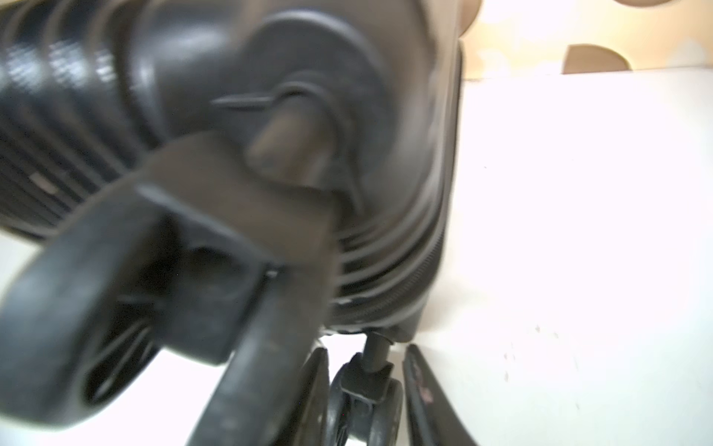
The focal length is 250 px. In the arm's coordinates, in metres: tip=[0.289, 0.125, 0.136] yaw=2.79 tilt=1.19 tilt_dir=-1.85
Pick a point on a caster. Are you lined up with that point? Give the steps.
Caster: at (362, 389)
Spot straight below the gripper: (381, 395)
Gap right in the image ~ -0.011 m
Gap up in the image ~ 0.002 m
Image right, in the arm's axes = (cos(yaw), sin(yaw)) = (cos(2.79), sin(2.79)) = (-0.939, 0.344)
Image up, in the arm's axes = (-sin(yaw), cos(yaw)) = (-0.344, -0.939)
Move = gap right * image right + gap up * image up = -0.011 * (-0.939, 0.344) + 0.002 * (-0.344, -0.939) = (0.010, -0.006) m
Target = tip + move = (0.289, 0.125) + (0.010, -0.006) = (0.299, 0.119) m
Distance to move = sqrt(0.010**2 + (-0.006)**2) = 0.012 m
Lined up (within 0.02 m)? 0.012 < 0.02, so yes
